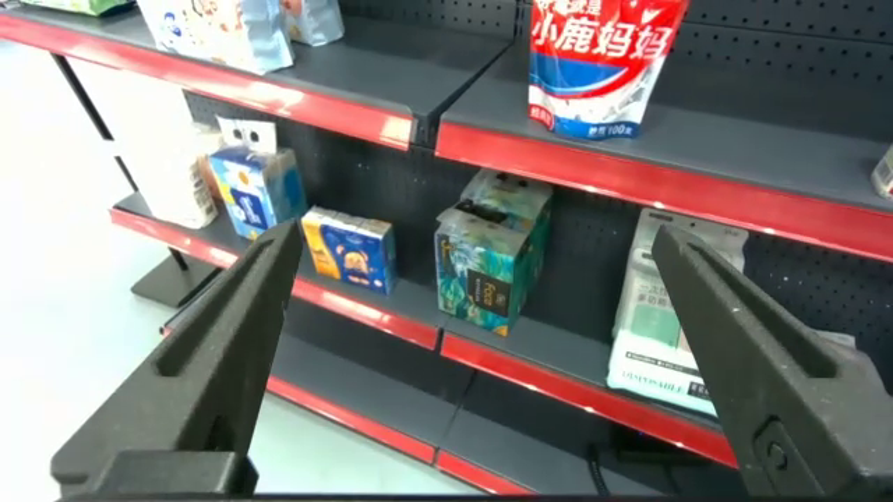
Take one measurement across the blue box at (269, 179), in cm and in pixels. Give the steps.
True size ~ 16.1 cm
Edge pixels: (222, 200), (298, 167)
Size in pixels = sqrt((298 - 222)**2 + (200 - 167)**2) = 83 px
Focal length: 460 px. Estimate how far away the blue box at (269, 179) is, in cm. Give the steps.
Depth = focal length * true size / size in pixels = 460 * 16.1 / 83 = 89.2 cm
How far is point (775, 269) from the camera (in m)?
0.765
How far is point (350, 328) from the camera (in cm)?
121.0
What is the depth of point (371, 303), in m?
0.821
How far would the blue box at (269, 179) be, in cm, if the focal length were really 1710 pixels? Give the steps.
Depth = focal length * true size / size in pixels = 1710 * 16.1 / 83 = 331.7 cm
